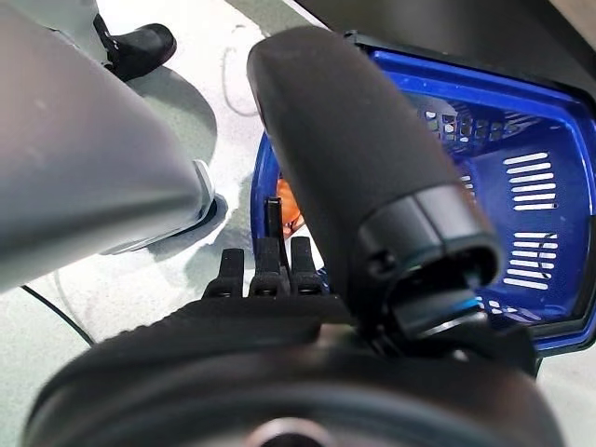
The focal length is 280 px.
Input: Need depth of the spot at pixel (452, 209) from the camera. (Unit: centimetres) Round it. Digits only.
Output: 5
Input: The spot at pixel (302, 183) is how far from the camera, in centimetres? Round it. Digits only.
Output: 7
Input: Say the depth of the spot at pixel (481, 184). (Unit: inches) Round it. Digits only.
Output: 19
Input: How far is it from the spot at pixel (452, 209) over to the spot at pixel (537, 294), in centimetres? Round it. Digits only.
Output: 47
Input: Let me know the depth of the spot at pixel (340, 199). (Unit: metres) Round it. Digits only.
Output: 0.06
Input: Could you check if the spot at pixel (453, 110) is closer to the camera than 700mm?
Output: Yes
